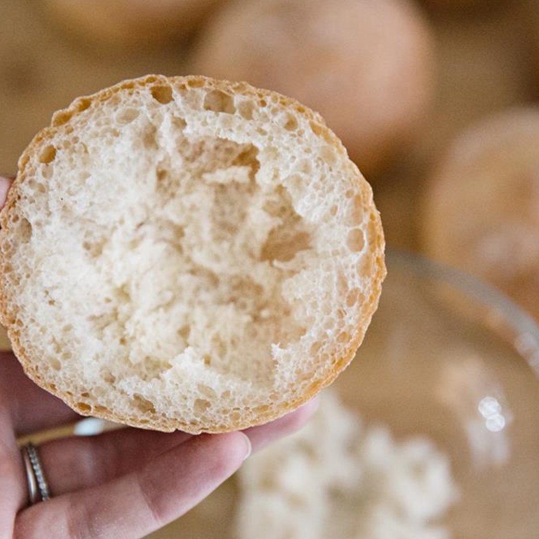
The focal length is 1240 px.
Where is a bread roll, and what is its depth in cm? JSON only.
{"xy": [186, 254], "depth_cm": 32.1}
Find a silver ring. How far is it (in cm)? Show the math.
Pixel: (34, 475)
Opposite edges: (27, 443), (40, 501)
Span in pixels = sqrt((40 - 27)**2 + (501 - 443)**2) = 59 px
True span ~ 1.6 cm
Depth = focal length * true span / span in pixels = 1240 * 1.6 / 59 = 33.6 cm
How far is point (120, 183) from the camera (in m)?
0.307
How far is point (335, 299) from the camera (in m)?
0.303
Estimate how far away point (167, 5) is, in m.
0.453
